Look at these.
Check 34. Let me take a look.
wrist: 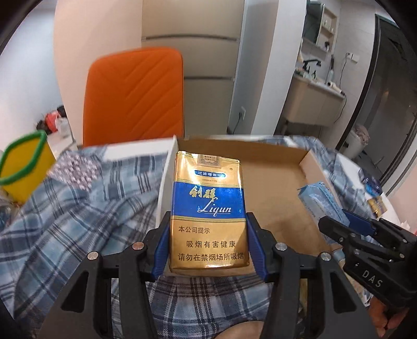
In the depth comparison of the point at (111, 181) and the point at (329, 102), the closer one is the point at (111, 181).
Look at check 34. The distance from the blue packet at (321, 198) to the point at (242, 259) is 11.6 centimetres.
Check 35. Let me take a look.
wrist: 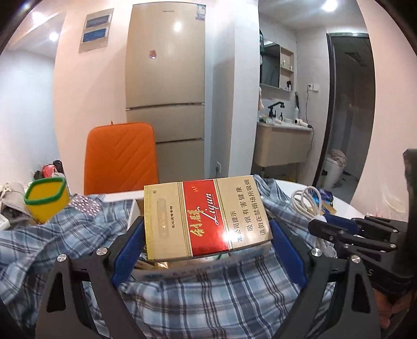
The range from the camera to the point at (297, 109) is 167.9 centimetres.
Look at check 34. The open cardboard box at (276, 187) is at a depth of 23.5 centimetres.
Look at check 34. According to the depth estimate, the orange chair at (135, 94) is 39.2 centimetres from the camera.
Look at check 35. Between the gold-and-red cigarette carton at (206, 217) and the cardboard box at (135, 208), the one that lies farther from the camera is the cardboard box.
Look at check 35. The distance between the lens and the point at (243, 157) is 137.2 centimetres.
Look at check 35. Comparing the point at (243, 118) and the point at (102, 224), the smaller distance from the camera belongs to the point at (102, 224).
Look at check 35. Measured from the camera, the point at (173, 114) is 96.3 centimetres away.
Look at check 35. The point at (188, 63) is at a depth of 84.4 centimetres.
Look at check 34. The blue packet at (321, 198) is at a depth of 14.3 centimetres.
